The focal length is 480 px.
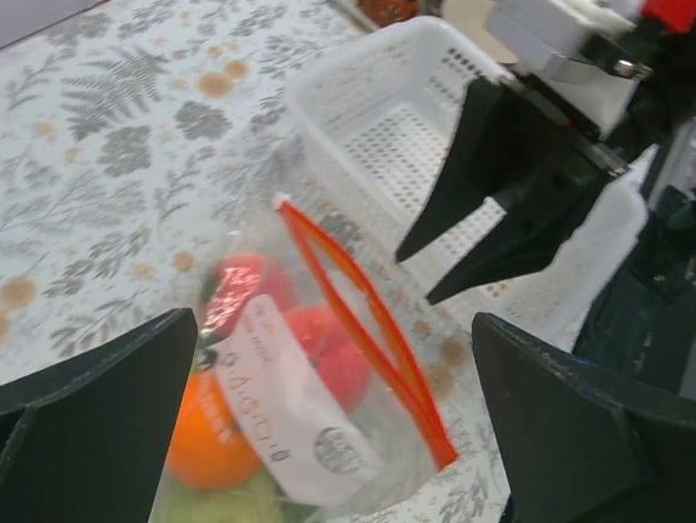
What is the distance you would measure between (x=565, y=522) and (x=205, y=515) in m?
0.282

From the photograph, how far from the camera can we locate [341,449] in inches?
9.24

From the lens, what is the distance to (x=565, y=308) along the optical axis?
43.1cm

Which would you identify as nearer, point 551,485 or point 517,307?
point 551,485

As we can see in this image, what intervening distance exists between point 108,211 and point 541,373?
463 mm

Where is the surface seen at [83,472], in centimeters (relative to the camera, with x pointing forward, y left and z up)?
(8.4, 4.8, -3.8)

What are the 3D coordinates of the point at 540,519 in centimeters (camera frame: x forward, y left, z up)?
(10.0, -4.1, -5.5)

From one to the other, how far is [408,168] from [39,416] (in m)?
0.551

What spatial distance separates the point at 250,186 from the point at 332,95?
0.434 feet

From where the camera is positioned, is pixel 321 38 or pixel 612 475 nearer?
pixel 612 475

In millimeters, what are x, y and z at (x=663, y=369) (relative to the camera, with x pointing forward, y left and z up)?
(565, -373, -128)

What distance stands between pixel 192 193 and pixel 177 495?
298 millimetres

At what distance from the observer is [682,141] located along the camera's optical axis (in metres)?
0.787

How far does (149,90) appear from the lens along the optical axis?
54.1cm

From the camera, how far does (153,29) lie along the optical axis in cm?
58.4

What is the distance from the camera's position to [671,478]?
0.062m

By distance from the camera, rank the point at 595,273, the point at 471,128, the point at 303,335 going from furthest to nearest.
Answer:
the point at 595,273, the point at 303,335, the point at 471,128

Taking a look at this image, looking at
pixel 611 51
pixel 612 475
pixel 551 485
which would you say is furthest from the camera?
pixel 611 51

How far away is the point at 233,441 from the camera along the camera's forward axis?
291 millimetres

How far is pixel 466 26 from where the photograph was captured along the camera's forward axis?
738 mm

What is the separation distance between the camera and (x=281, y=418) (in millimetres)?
248

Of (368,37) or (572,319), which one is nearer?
(572,319)

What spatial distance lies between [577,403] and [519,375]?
1.02 inches
